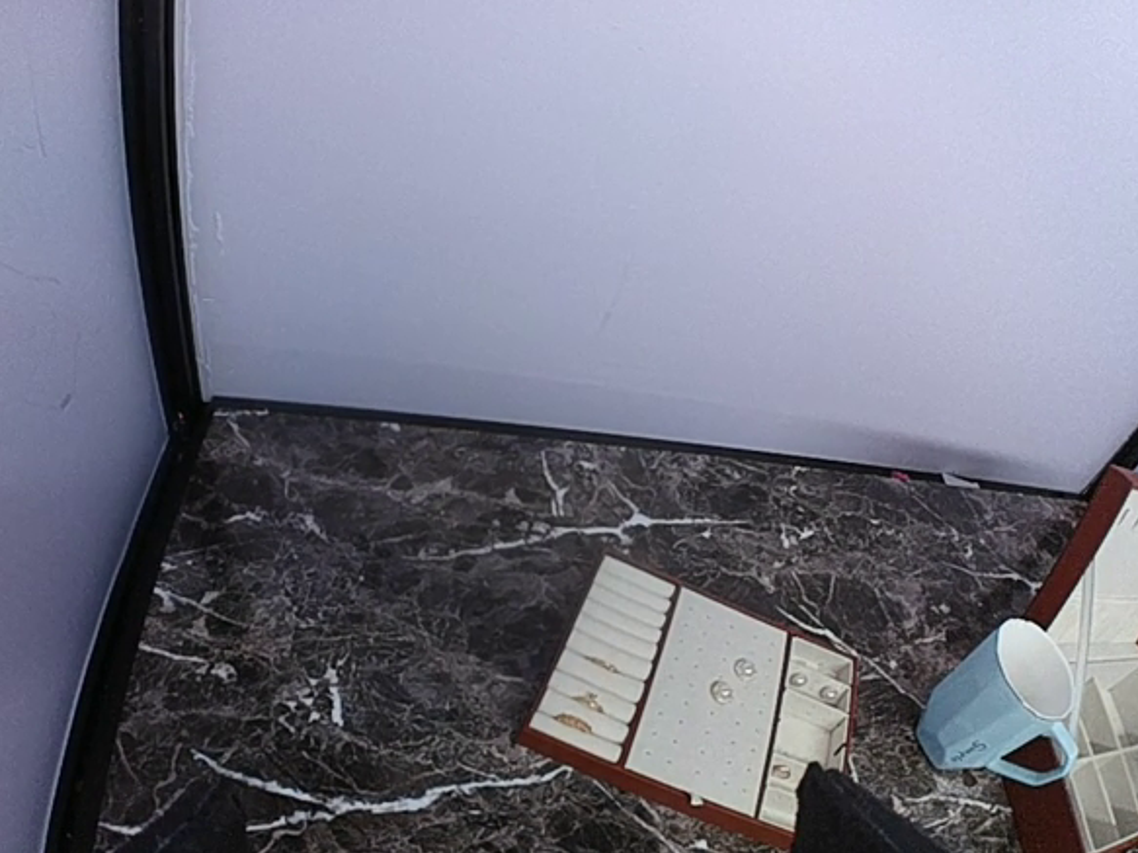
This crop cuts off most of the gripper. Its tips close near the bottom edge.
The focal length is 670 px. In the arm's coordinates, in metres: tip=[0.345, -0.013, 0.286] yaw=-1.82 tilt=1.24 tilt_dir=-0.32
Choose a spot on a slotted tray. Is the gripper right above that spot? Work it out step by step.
Slotted tray: at (650, 789)
Going straight down, the gripper lands: below the picture
Offset right in the picture ~ 0.132 m
Offset up in the picture ~ 0.101 m
Picture right, in the arm's axes = (cos(yaw), sin(yaw)) = (cos(-1.82), sin(-1.82)) = (-0.247, -0.969)
Picture up, in the arm's axes = (-sin(yaw), cos(yaw)) = (0.969, -0.247)
Move = offset right * picture right + offset up * picture up = 0.132 * (-0.247, -0.969) + 0.101 * (0.969, -0.247) = (0.065, -0.153) m
Target = tip + move = (0.345, -0.013) + (0.065, -0.153) = (0.410, -0.166) m
Length of the move = sqrt(0.065**2 + (-0.153)**2) = 0.166 m
Lined up (within 0.02 m)? 0.166 >= 0.02, so no
